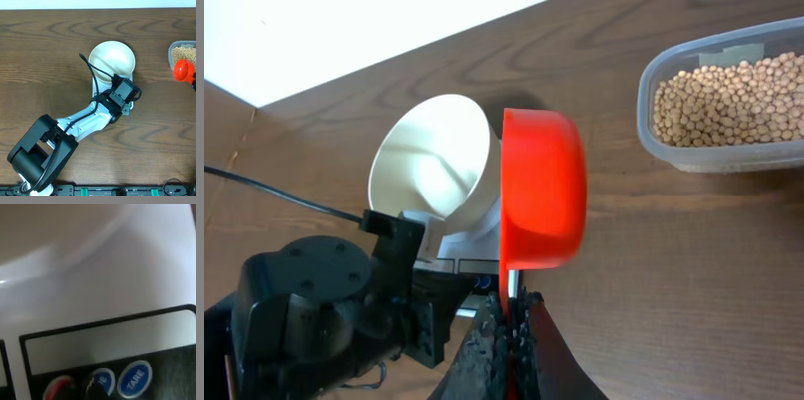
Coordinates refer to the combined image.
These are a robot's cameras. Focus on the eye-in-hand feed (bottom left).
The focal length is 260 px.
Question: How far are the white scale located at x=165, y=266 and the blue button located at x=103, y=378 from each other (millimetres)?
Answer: About 48 mm apart.

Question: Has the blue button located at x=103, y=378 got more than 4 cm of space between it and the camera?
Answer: yep

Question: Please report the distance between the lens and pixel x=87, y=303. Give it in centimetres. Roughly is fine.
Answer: About 10 cm.

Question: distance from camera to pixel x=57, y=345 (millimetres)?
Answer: 94 mm or so.

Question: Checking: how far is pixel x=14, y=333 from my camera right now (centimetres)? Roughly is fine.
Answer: About 9 cm from the camera.

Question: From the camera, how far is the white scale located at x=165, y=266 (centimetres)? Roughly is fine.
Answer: Approximately 10 cm.

